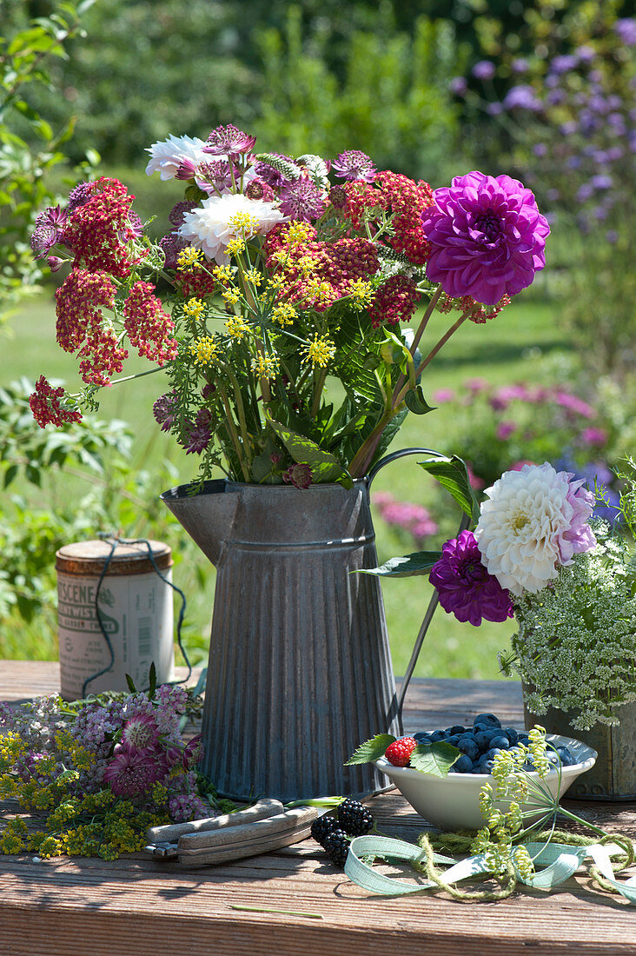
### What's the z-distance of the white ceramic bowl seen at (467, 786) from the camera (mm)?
From the viewpoint of this photo, the white ceramic bowl seen at (467, 786) is 1123 millimeters away.

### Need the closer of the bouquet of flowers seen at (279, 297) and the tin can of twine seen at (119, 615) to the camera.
Comparing how far the bouquet of flowers seen at (279, 297) and the tin can of twine seen at (119, 615) are from the camera, the nearer is the bouquet of flowers.

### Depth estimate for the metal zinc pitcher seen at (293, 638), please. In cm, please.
The metal zinc pitcher seen at (293, 638) sits 122.7 centimeters from the camera.

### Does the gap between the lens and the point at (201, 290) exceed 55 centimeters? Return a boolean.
True

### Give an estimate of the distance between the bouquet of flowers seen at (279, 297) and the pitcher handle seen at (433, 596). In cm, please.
The pitcher handle seen at (433, 596) lies at a distance from the bouquet of flowers seen at (279, 297) of about 27.3 centimeters.

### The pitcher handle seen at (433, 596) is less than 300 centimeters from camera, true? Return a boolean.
True

